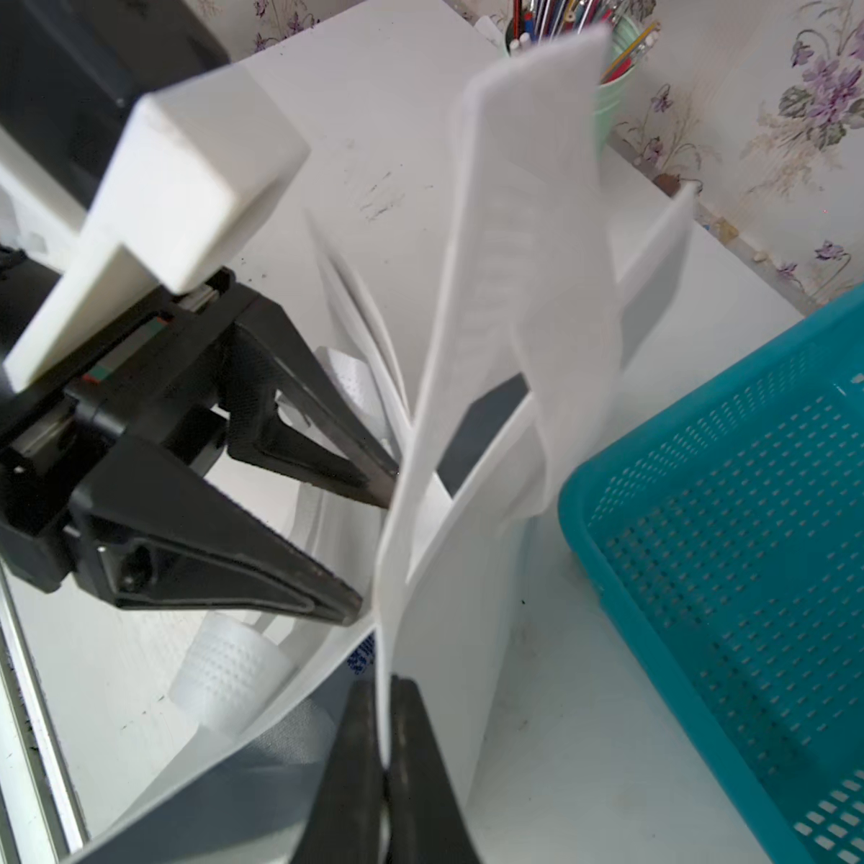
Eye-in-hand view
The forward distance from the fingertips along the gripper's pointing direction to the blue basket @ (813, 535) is 9.6 inches.
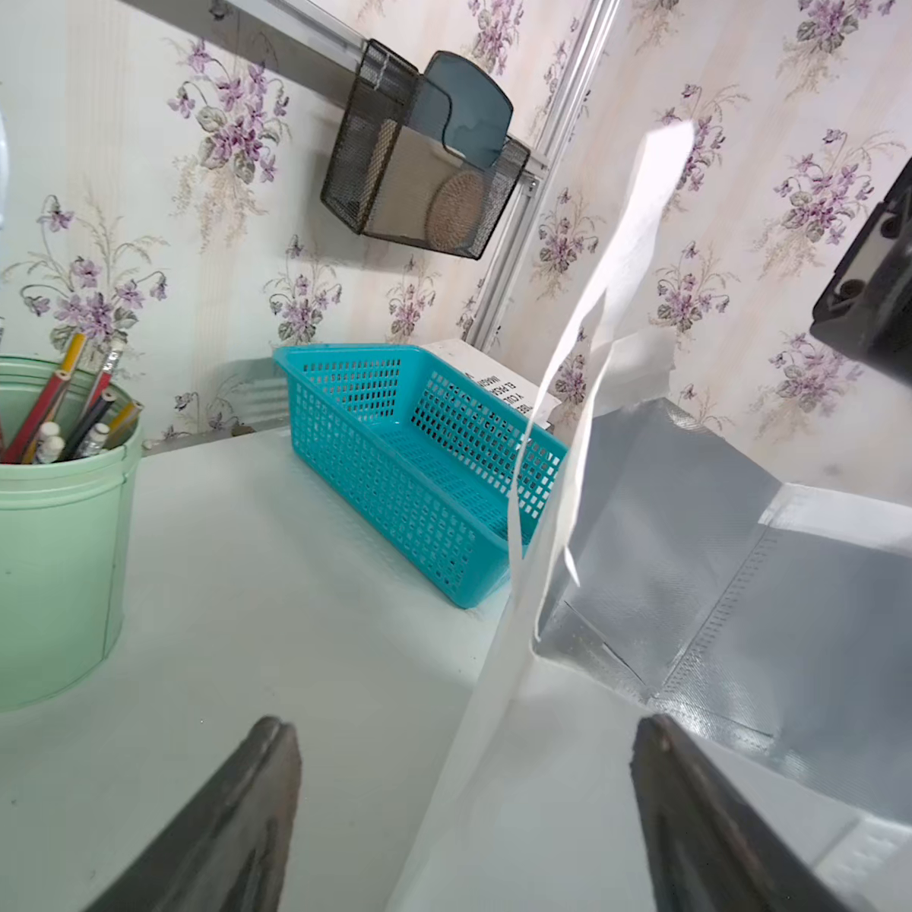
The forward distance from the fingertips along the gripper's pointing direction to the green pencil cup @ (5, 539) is 5.2 inches.
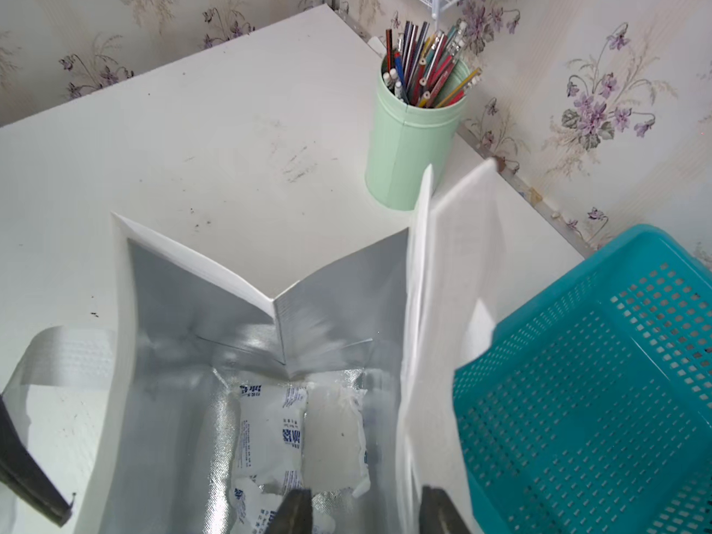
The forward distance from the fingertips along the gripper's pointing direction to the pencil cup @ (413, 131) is 14.8 inches.
